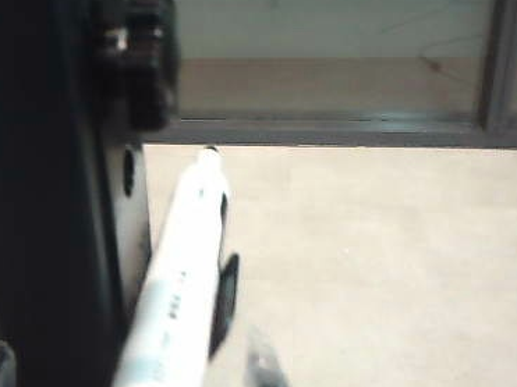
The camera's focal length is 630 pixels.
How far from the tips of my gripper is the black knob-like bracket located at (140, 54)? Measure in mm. Approximately 47 millimeters.
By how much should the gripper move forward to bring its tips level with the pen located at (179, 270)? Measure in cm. Approximately 2.8 centimeters.
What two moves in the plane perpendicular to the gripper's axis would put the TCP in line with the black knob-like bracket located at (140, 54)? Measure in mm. Right by 1 millimeter, up by 41 millimeters.
